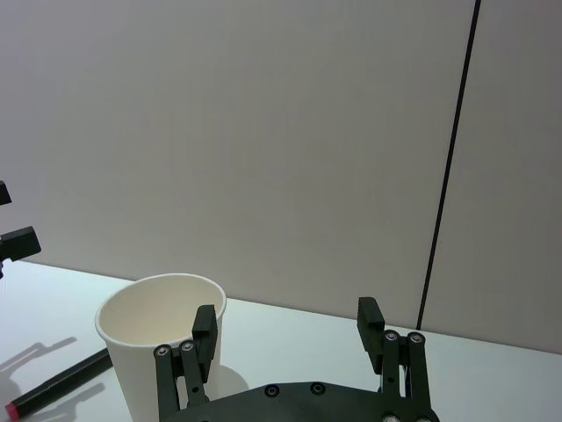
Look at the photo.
farthest of the surface at (556, 124) and the surface at (47, 258):
surface at (47, 258)
the surface at (536, 400) depth estimate (inches):
12.5
sensor-to-surface at (176, 120) distance (inches):
15.3
